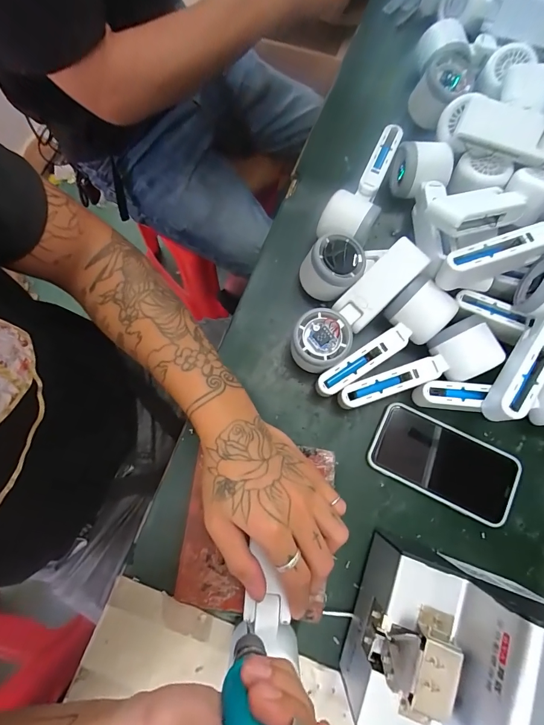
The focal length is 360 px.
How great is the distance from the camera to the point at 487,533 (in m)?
0.359

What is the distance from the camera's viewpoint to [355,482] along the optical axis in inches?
14.63

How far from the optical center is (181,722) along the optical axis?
170 mm

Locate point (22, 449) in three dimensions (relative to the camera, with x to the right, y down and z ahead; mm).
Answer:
(-212, 73, 301)

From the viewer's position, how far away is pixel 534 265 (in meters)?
0.359

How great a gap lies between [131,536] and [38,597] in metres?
0.872

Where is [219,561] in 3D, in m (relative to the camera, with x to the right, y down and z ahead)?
(-0.047, 0.177, 0.315)

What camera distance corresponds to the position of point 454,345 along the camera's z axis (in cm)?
35.7

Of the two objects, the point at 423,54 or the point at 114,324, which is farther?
the point at 423,54

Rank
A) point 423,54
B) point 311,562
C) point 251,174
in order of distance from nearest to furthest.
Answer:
1. point 311,562
2. point 423,54
3. point 251,174

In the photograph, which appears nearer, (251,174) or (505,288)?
(505,288)

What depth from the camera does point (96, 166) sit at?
2.077ft

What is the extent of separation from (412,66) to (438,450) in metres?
0.840

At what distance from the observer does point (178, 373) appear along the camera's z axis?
31.4 cm

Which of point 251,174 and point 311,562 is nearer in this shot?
point 311,562

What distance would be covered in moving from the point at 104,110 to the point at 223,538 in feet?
1.715

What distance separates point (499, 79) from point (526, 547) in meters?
0.535

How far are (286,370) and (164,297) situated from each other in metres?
0.151

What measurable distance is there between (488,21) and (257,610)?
0.762 metres

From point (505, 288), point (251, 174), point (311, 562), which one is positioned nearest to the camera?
point (311, 562)

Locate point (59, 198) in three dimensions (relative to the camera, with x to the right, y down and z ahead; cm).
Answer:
(-18.5, -14.2, 30.9)

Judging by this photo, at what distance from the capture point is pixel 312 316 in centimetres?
35.5

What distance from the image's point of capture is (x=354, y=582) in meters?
0.349
